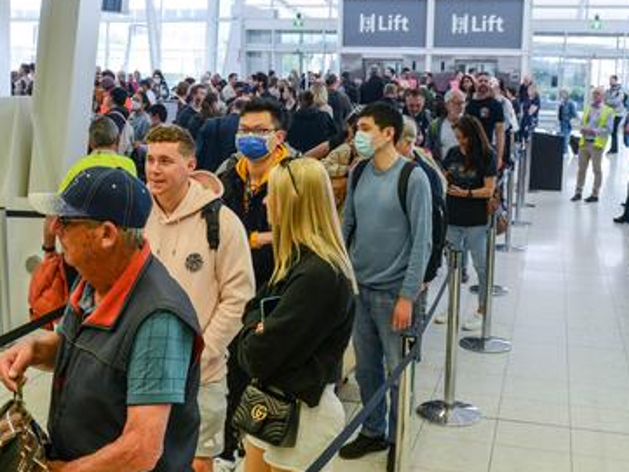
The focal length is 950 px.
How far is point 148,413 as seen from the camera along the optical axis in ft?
6.88

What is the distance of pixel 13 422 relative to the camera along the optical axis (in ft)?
6.71

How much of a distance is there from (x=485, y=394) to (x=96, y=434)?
15.0ft

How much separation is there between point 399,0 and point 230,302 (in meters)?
13.5

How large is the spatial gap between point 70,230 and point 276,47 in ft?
85.5

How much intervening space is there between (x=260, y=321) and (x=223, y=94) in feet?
43.4

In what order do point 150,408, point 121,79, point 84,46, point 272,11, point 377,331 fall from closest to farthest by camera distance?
1. point 150,408
2. point 377,331
3. point 84,46
4. point 121,79
5. point 272,11

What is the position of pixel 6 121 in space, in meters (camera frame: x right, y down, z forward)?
(-2.34, -0.87, 7.04)

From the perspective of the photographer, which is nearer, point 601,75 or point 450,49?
point 450,49

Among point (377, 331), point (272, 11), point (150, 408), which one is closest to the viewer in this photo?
point (150, 408)

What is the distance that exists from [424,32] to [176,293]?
1452 cm

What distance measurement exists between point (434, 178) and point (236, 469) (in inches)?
76.0

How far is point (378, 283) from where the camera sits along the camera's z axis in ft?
15.9

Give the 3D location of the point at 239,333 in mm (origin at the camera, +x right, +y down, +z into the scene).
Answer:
(-267, 347, 3396)

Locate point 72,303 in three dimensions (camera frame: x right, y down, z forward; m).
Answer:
(-0.61, 0.17, 2.38)

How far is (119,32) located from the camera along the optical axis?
99.2 ft

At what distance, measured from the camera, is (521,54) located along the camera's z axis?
15.9m

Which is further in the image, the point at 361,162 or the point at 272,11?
the point at 272,11

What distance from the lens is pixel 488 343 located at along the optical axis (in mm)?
7491

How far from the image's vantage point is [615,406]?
20.5ft

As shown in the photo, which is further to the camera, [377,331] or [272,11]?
[272,11]

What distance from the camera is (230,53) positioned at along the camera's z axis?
26765 millimetres

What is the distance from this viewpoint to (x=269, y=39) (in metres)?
27.7
